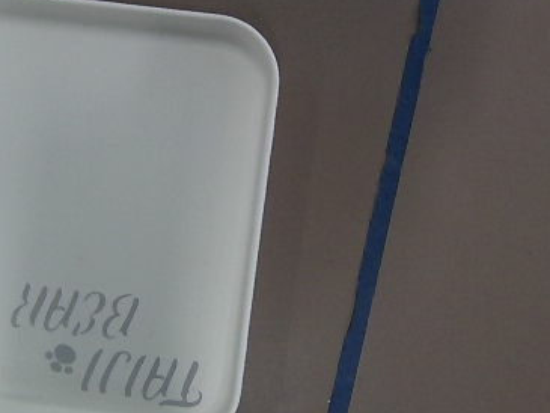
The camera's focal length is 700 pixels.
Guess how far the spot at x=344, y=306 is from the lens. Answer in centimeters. 36.9 cm, roughly.
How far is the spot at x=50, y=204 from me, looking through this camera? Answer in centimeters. About 35.9 cm.
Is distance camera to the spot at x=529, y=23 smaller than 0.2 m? Nope.
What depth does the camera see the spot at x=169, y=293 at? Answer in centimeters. Its depth is about 36.4 cm.
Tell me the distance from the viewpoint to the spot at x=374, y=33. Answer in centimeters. The camera is 36.1 cm from the spot at x=374, y=33.
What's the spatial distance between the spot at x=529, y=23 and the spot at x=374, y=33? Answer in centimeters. That's roughly 8.0 cm.
